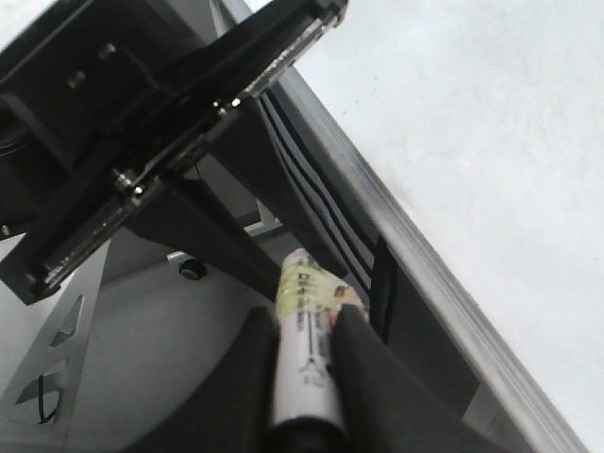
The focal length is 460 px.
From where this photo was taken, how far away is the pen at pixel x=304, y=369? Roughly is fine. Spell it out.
nine centimetres
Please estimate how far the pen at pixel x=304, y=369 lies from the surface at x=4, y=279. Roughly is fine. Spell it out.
thirteen centimetres
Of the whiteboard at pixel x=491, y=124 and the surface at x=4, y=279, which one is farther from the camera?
the whiteboard at pixel x=491, y=124
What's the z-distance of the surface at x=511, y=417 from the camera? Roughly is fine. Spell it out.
twenty-one centimetres
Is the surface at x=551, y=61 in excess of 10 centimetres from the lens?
yep
